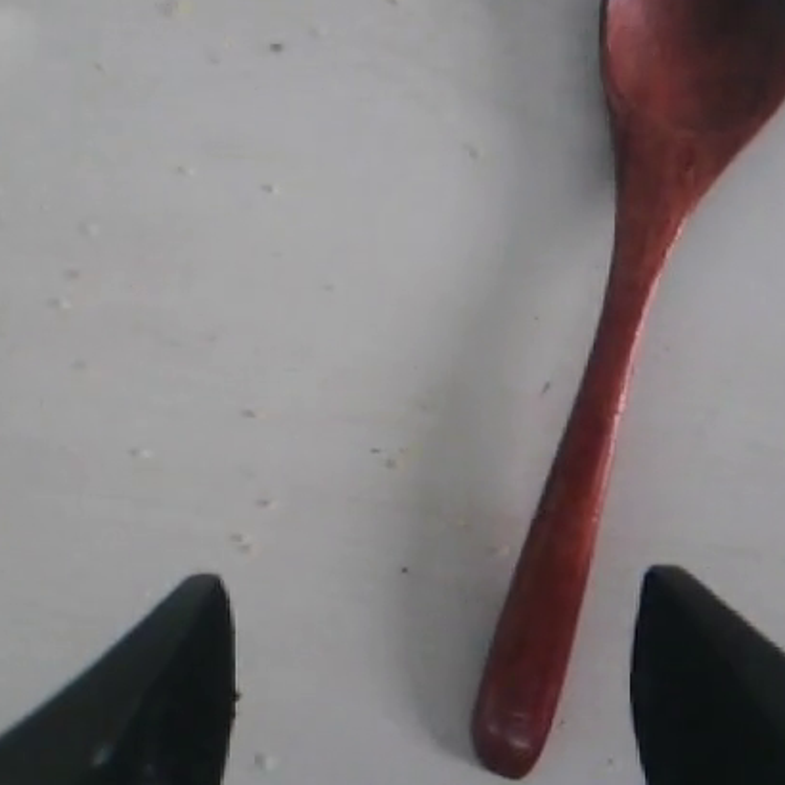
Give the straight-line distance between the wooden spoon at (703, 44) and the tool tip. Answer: Approx. 12.0 centimetres.
